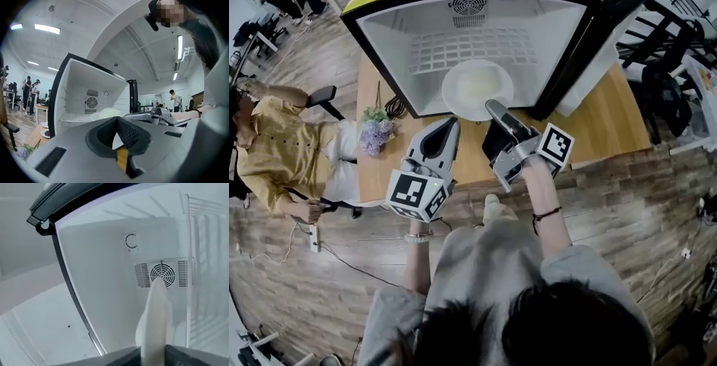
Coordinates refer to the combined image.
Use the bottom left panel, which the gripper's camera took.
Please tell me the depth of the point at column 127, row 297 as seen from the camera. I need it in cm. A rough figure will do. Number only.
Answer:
40
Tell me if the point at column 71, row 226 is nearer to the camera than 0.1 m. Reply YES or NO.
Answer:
NO
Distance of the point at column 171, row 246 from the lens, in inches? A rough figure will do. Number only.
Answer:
12
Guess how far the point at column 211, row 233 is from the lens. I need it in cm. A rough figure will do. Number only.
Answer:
23
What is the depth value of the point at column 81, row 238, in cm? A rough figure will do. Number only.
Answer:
27
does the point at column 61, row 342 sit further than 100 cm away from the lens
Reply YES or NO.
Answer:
YES
